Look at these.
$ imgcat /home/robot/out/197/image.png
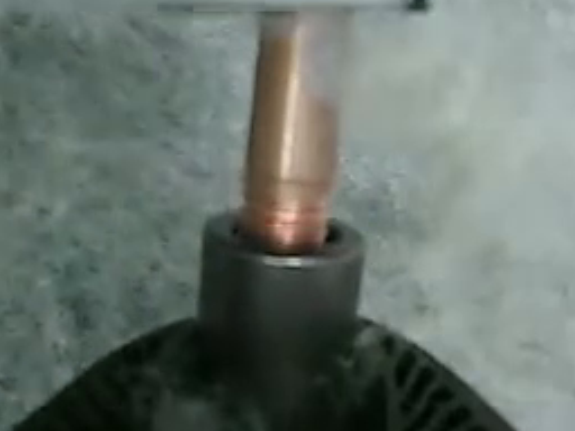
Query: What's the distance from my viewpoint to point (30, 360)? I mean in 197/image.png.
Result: 0.223 m
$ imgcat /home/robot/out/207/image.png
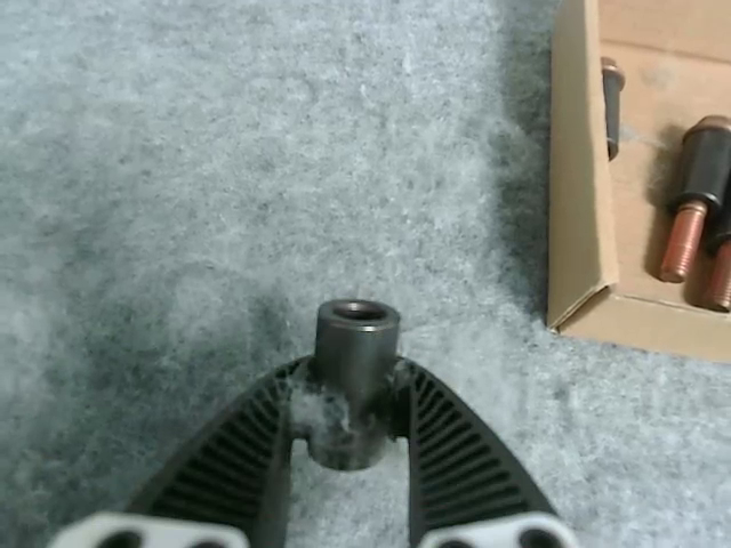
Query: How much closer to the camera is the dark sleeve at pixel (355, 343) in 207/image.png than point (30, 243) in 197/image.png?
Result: 0.130 m
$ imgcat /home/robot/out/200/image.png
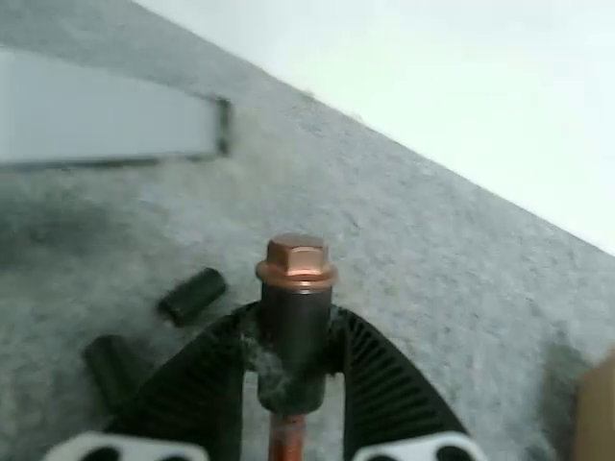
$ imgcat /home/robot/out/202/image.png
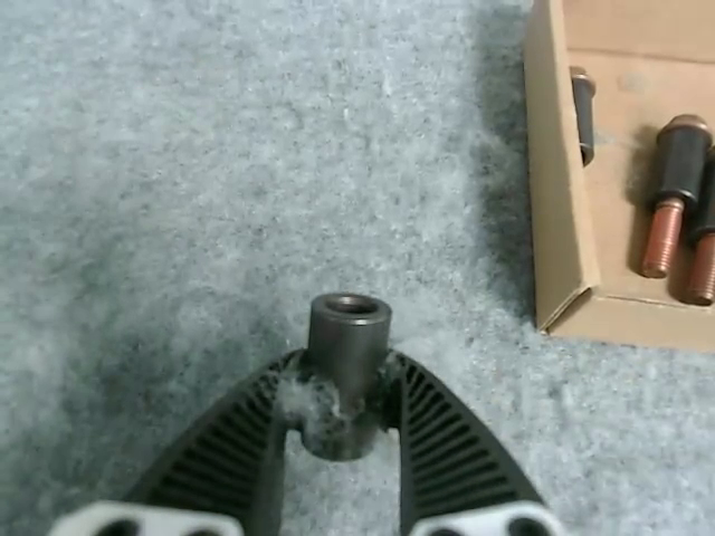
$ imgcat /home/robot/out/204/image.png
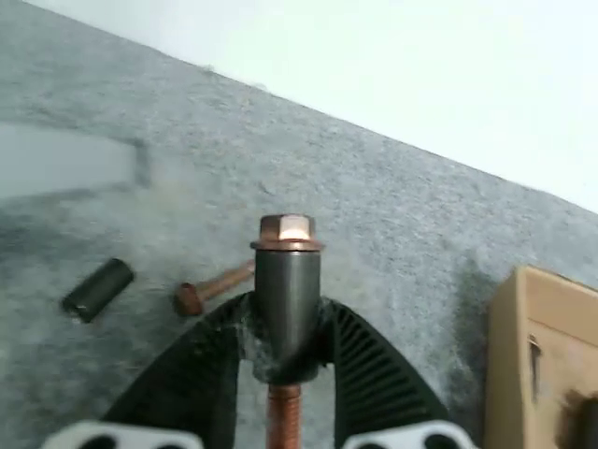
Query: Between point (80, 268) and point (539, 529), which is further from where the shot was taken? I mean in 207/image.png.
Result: Point (80, 268)
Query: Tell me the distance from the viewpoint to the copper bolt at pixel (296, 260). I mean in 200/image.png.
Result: 0.110 m
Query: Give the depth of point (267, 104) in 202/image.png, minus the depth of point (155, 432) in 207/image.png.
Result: 0.074 m
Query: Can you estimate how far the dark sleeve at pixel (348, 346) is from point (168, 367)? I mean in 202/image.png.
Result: 0.089 m
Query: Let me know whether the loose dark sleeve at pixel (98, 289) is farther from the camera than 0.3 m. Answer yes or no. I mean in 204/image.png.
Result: No
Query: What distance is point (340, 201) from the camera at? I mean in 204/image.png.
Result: 0.352 m
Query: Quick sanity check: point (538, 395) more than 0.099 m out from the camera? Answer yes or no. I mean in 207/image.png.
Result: Yes
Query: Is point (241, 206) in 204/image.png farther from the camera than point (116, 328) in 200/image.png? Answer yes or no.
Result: Yes
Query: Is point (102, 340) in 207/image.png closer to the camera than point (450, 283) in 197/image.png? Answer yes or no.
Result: Yes
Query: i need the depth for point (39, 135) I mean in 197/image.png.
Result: 0.258 m
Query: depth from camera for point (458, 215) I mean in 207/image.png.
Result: 0.197 m
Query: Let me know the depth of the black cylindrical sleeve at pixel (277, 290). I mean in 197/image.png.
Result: 0.111 m
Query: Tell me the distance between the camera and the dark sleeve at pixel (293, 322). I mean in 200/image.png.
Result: 0.109 m
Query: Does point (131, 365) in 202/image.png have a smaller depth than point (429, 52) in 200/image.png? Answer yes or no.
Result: Yes
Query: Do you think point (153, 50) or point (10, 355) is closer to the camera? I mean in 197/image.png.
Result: Point (10, 355)
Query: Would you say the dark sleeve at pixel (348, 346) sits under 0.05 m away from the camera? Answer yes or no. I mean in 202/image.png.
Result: No
